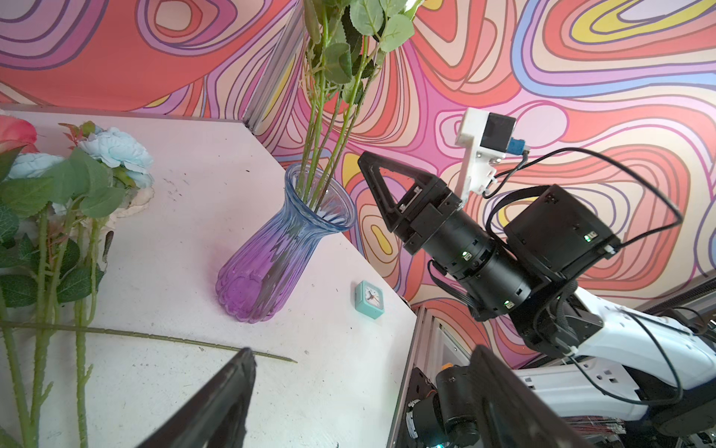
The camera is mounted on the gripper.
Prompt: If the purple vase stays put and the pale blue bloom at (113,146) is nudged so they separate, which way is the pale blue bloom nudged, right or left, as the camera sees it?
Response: left

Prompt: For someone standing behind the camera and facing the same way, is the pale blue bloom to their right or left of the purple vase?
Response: left

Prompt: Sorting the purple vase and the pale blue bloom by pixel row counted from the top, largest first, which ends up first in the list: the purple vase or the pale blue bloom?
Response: the purple vase

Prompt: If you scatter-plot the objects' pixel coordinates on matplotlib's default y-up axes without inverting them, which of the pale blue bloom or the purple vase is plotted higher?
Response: the purple vase

